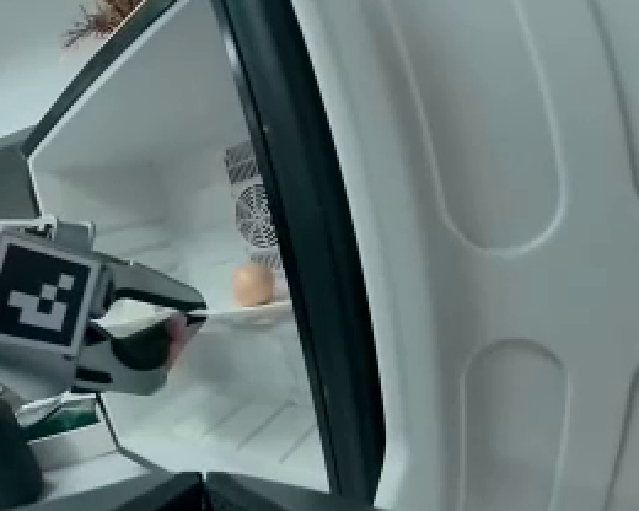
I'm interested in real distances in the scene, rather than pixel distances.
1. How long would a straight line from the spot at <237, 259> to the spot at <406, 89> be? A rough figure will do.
42 cm
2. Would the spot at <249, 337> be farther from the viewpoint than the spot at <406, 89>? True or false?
true
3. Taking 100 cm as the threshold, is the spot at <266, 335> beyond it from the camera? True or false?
false
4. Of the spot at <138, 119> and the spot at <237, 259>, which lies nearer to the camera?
the spot at <138, 119>
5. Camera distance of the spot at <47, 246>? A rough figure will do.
14 cm
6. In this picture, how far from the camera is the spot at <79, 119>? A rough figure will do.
31 cm
